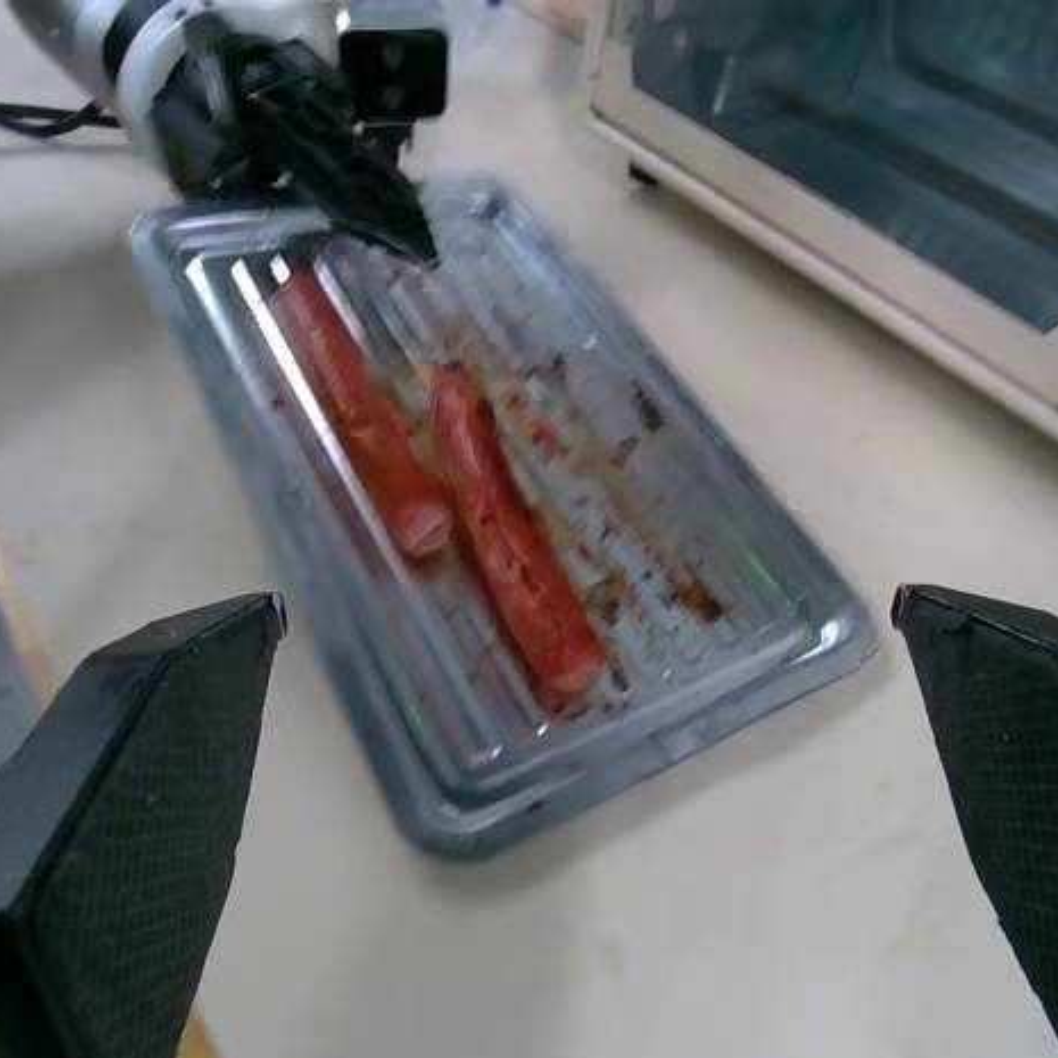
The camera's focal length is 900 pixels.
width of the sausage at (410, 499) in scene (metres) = 0.021
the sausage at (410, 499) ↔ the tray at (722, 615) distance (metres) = 0.099
